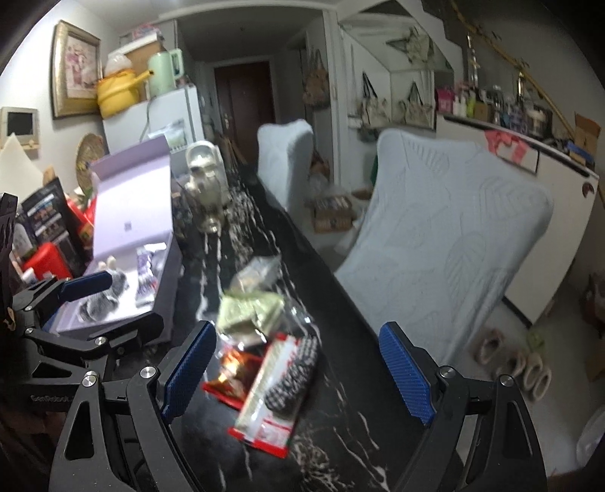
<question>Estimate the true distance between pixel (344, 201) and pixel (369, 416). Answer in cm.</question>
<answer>180.2 cm</answer>
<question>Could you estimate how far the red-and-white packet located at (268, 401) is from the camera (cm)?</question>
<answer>18.3 cm</answer>
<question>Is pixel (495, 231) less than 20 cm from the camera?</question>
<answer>no</answer>
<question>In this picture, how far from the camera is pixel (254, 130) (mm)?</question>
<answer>3498 mm</answer>
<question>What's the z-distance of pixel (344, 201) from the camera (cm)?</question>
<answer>185.3 cm</answer>
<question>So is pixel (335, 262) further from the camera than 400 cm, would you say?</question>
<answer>no</answer>
